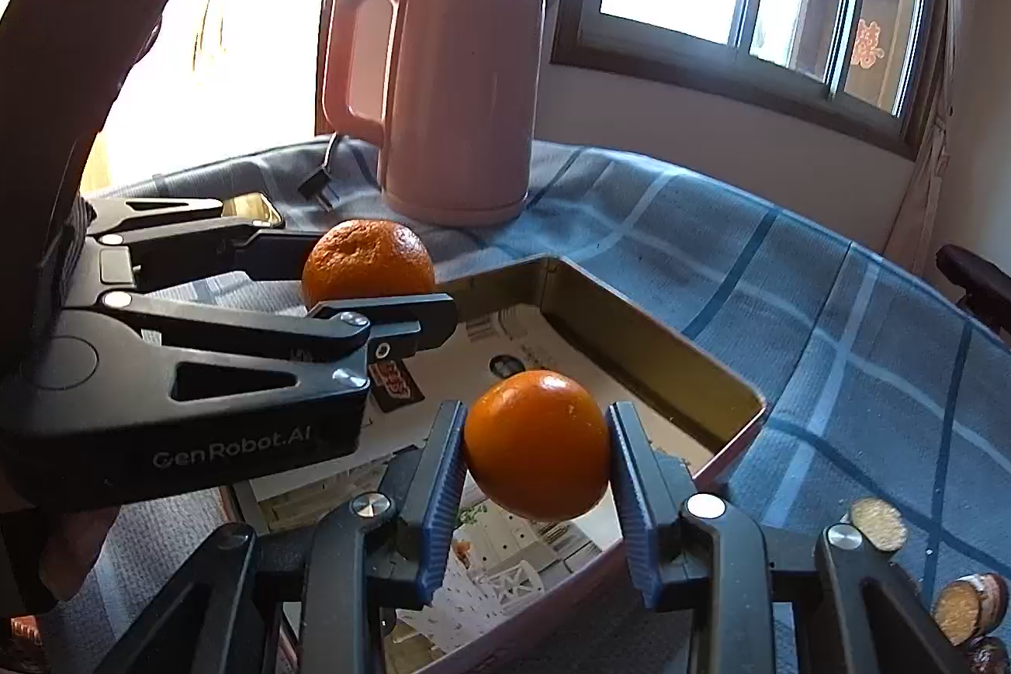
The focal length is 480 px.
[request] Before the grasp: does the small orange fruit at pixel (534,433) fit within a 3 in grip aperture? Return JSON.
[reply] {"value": true}
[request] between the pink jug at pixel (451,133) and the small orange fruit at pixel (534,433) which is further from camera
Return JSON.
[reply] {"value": "pink jug"}
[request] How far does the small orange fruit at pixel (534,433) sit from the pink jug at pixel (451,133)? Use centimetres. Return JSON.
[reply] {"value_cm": 32.0}
